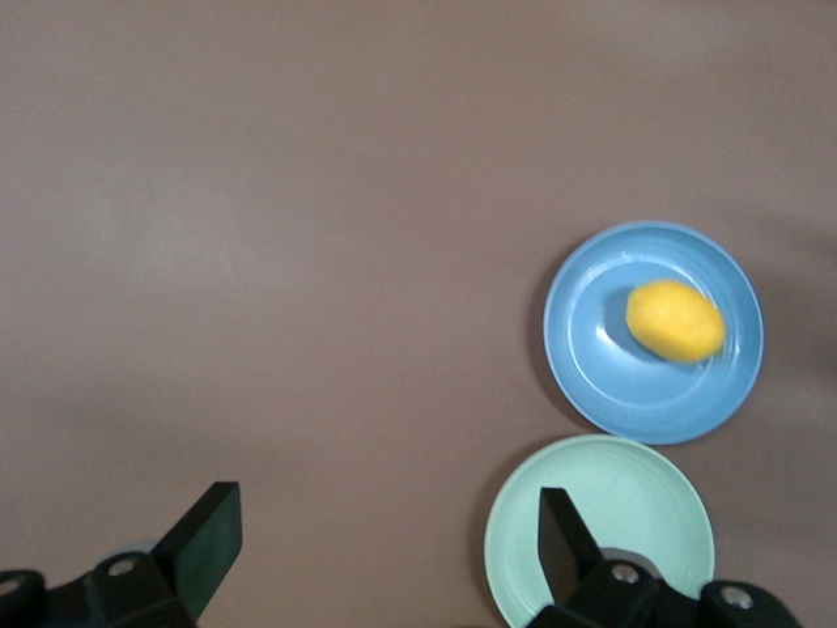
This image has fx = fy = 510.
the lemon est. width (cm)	7.9
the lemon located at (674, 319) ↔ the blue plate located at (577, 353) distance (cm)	8.7
